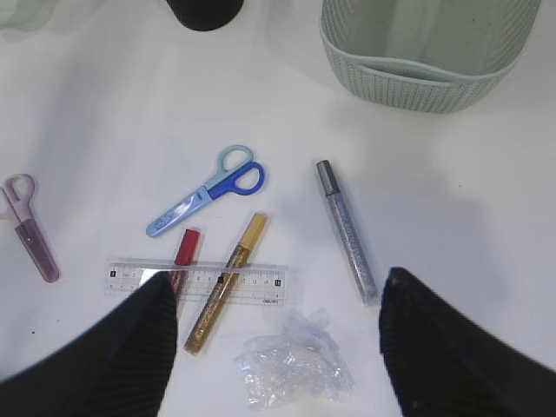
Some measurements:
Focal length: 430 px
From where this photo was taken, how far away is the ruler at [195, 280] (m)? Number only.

0.374

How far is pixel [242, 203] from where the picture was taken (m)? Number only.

0.396

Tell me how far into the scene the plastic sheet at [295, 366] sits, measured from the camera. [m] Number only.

0.349

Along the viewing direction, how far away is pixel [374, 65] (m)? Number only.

0.311

